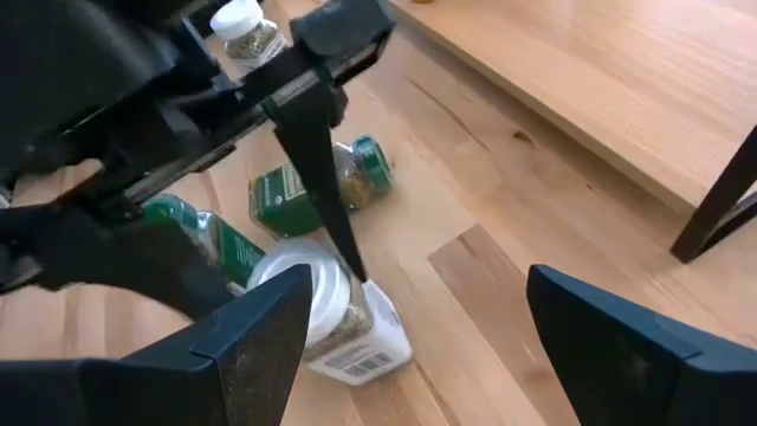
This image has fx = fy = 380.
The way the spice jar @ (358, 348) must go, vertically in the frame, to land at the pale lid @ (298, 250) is up.
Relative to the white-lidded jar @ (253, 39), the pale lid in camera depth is closer.
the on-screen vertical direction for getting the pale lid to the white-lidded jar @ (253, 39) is up
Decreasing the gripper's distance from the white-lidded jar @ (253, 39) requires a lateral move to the left.
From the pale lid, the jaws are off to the right as seen in the photo.
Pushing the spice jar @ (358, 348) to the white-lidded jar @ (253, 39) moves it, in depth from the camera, farther
